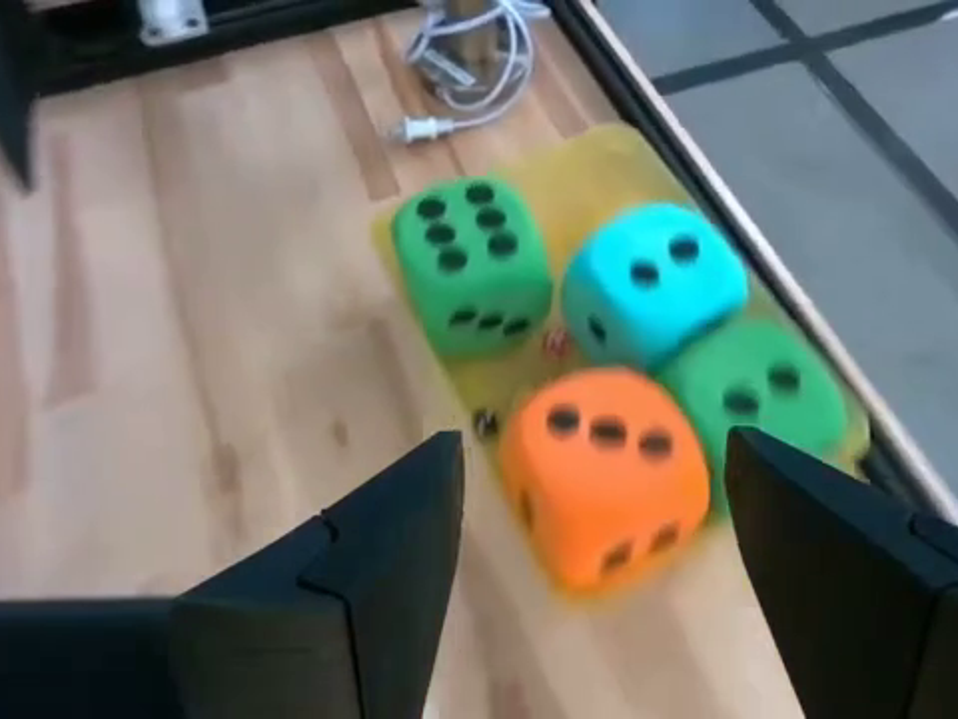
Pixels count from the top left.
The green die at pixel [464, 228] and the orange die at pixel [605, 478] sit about 0.161 meters from each other.
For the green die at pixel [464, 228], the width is 0.075 meters.
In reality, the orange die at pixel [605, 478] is 0.089 meters wide.
